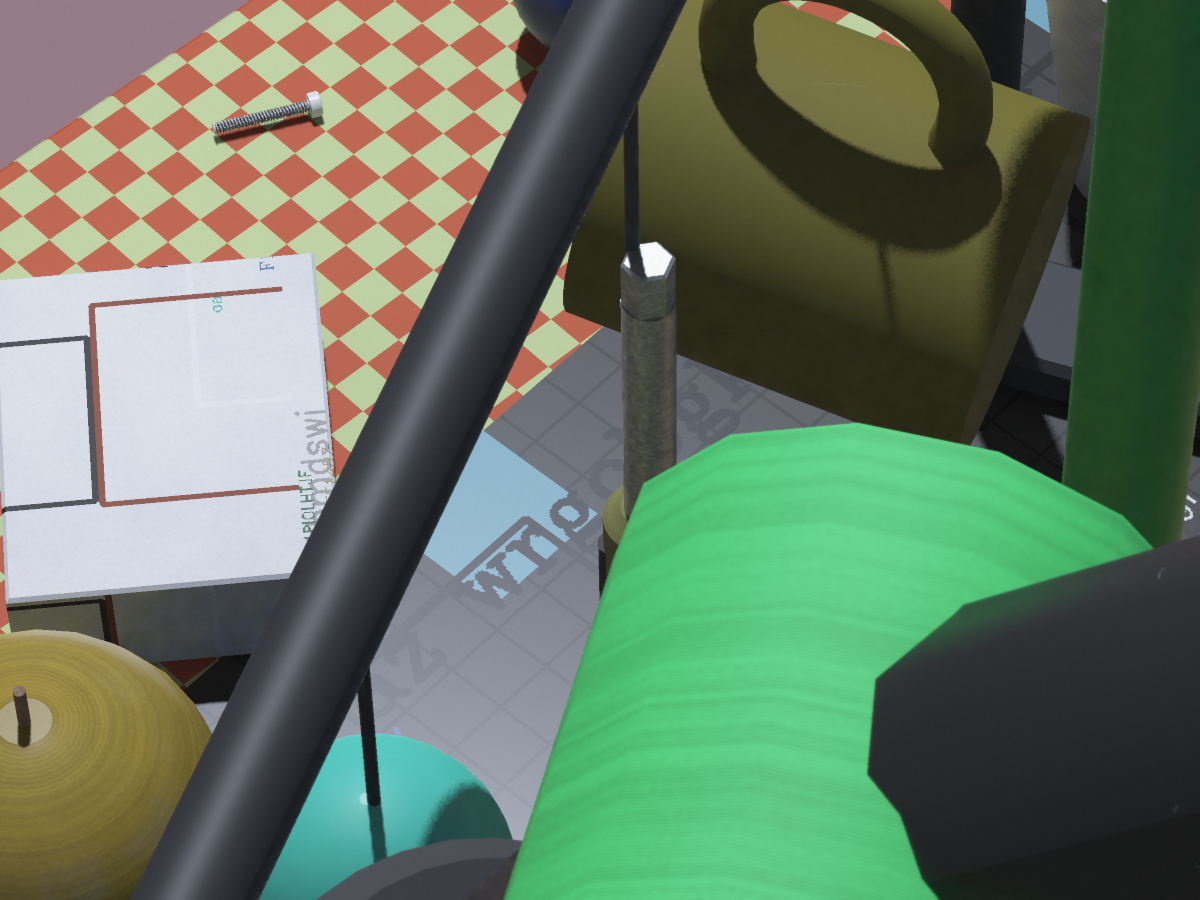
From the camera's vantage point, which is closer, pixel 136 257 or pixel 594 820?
pixel 594 820

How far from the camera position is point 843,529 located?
17.27 inches

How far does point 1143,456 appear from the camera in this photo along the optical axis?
0.69 m

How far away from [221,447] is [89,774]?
11.6 centimetres

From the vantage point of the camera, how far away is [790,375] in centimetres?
97.7

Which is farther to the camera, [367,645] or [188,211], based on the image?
[188,211]

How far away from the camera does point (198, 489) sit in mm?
1107

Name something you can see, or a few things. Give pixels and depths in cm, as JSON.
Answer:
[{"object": "bolt", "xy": [273, 114], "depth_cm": 120.0}]

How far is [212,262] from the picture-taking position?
1.14m

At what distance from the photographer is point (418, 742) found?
2.593 feet

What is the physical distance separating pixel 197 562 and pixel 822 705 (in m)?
0.68

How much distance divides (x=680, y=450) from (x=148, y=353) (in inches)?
4.56

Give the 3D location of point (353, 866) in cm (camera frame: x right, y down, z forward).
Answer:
(-3.6, 6.0, 77.0)

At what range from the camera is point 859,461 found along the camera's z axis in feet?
1.45

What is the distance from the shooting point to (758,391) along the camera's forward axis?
1155 millimetres

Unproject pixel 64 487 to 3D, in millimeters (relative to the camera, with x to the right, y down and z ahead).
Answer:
(-111, 8, 1108)

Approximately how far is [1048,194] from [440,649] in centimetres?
21.2
